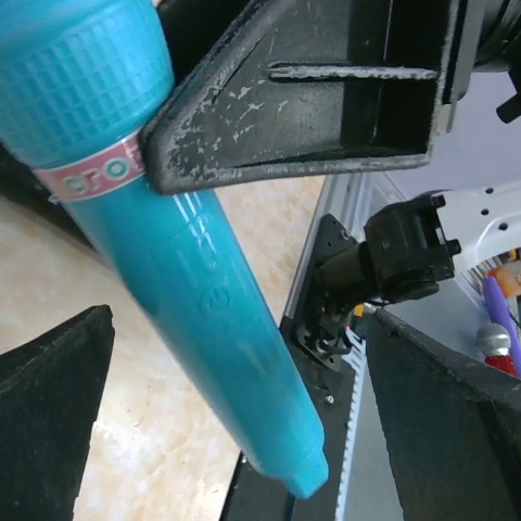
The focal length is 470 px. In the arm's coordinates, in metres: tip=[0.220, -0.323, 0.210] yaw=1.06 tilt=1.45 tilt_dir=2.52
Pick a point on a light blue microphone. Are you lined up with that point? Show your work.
Light blue microphone: at (55, 64)
Going straight down, the gripper lands at: (26, 422)
Error right in the image ≈ -0.078 m, ignoring height (the point only appears right of the landing spot because of the viewpoint)
Error up in the image ≈ 0.011 m
Image right, in the arm's axes = (cos(yaw), sin(yaw)) = (cos(1.06), sin(1.06)) = (0.489, 0.872)
Image up, in the arm's axes = (-sin(yaw), cos(yaw)) = (-0.872, 0.489)
Move = error right · image right + error up · image up = -0.078 · (0.489, 0.872) + 0.011 · (-0.872, 0.489) = (-0.048, -0.063) m
New position = tip + move = (0.220, -0.323) + (-0.048, -0.063) = (0.172, -0.386) m
Length of the move = √((-0.048)² + (-0.063)²) = 0.079 m
Lined up (within 0.02 m)? 0.079 ≥ 0.02, so no
